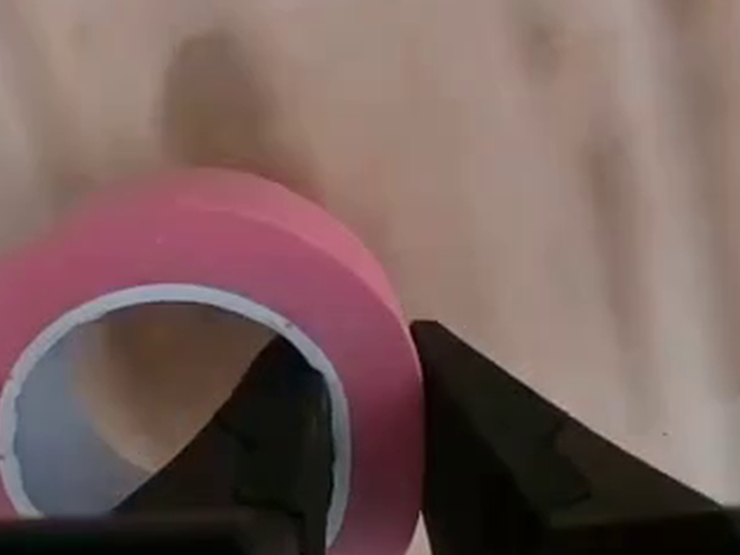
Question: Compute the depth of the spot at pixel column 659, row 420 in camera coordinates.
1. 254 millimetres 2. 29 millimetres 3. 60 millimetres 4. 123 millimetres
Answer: 4.

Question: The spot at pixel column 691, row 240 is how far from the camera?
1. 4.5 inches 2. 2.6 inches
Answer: 1.

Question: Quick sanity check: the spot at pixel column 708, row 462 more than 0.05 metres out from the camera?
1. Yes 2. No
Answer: 1.

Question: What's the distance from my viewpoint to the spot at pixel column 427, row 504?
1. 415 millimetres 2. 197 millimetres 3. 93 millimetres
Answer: 3.

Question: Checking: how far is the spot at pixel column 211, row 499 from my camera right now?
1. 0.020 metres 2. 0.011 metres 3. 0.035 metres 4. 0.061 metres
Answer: 4.

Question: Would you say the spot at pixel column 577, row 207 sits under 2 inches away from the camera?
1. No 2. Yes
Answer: 1.

